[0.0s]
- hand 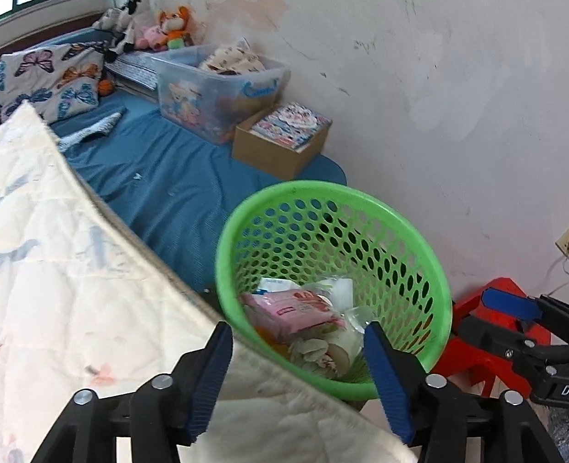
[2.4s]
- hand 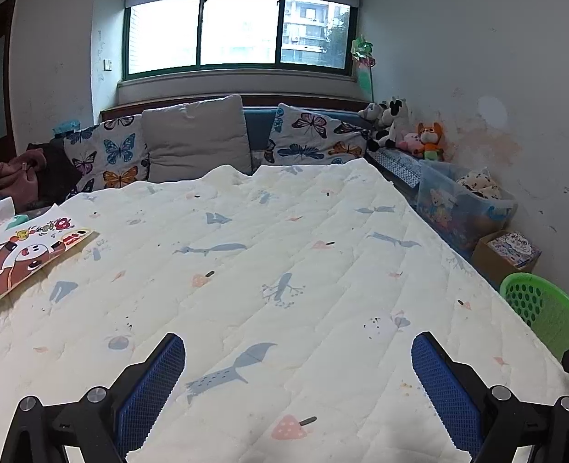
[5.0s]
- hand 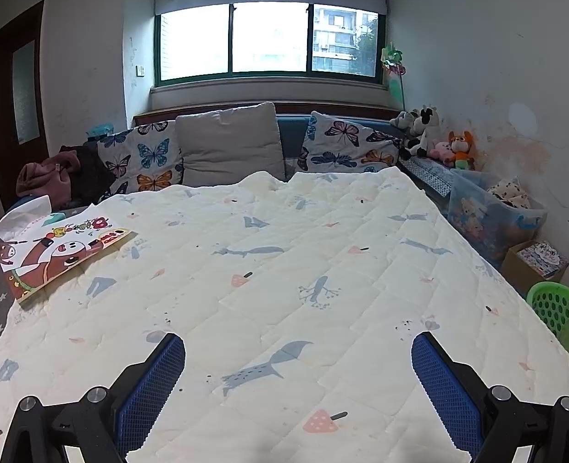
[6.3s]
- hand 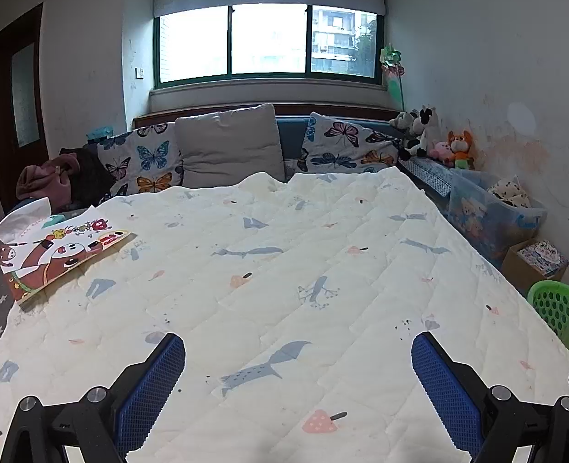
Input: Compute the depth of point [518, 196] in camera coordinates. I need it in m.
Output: 0.851
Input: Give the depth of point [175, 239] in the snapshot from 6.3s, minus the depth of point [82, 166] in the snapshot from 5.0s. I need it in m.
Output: -0.947
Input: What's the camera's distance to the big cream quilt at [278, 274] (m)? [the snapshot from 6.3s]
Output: 0.365
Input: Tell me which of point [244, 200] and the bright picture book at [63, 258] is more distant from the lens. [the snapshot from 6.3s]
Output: point [244, 200]
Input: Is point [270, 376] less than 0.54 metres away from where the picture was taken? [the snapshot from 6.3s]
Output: yes
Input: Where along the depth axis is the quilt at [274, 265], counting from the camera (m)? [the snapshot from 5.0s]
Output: 0.383
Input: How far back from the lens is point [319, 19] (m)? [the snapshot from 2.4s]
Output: 2.022
